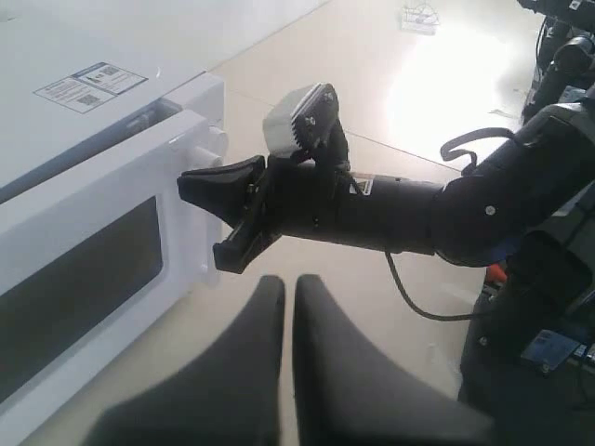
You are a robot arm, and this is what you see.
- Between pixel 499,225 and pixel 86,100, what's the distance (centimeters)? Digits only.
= 41.4
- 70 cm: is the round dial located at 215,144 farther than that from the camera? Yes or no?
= no
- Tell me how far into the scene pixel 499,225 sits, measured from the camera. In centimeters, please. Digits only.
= 31.8
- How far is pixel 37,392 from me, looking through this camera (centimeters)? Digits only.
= 42.4
